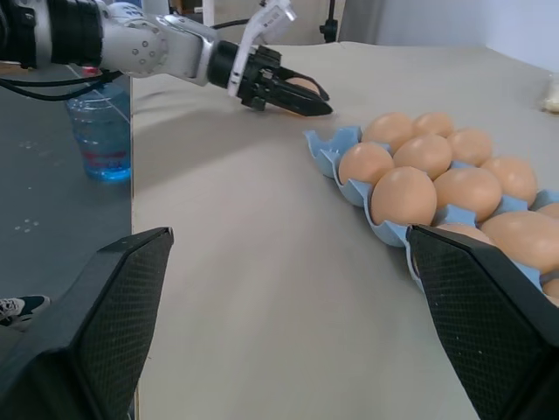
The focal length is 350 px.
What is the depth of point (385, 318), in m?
0.199
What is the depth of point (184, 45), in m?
0.345
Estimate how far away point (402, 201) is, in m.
0.216
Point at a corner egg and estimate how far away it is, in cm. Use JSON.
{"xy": [428, 152], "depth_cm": 26.4}
